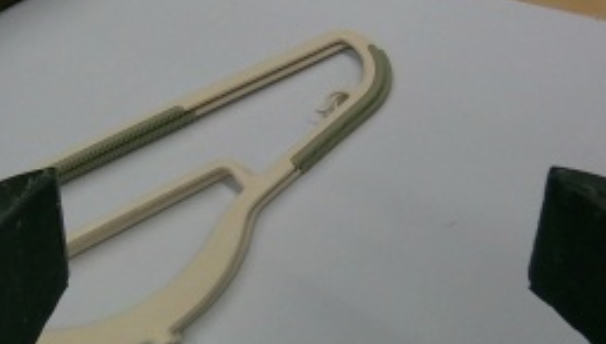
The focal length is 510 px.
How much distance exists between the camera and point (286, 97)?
320mm

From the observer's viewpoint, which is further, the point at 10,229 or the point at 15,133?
the point at 15,133

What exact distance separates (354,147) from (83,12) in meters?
0.27

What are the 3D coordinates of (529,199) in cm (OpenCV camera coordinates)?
(10.9, 1.3, 26.1)

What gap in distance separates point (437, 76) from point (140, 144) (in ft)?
0.62

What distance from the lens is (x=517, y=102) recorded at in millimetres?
311

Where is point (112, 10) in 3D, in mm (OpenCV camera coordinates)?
(-158, -134, 405)

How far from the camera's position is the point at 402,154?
284 mm

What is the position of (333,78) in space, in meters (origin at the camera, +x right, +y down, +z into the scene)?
(0.019, -0.060, 0.332)

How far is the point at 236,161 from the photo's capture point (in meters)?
0.28

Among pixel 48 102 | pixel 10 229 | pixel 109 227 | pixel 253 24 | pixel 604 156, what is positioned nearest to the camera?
pixel 10 229

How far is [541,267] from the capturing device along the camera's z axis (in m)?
0.10

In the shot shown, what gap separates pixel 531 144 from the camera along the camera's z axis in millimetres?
286

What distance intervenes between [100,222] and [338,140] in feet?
0.44

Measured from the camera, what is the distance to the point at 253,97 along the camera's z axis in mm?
321

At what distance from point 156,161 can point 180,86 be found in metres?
0.07

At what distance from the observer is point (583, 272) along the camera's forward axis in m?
0.09

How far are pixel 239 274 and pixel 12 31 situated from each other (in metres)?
0.30

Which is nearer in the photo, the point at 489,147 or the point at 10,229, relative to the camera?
the point at 10,229

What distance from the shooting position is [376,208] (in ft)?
0.85

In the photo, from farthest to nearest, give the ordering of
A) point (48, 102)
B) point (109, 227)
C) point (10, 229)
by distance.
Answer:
point (48, 102), point (109, 227), point (10, 229)

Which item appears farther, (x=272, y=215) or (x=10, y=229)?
(x=272, y=215)
